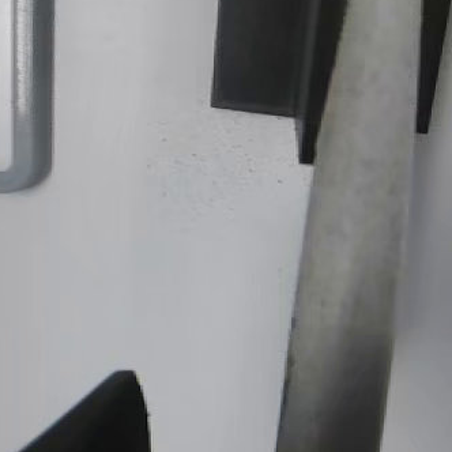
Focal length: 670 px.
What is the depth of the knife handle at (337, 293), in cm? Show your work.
Real span ~ 1.7 cm
Edges: (297, 288), (395, 302)
Span in pixels = sqrt((395 - 297)**2 + (302 - 288)**2) = 99 px
Distance = focal length * real span / span in pixels = 670 * 1.7 / 99 = 11.5 cm
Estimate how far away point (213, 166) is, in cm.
24.4
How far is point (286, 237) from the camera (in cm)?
25.4
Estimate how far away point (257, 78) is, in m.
0.232
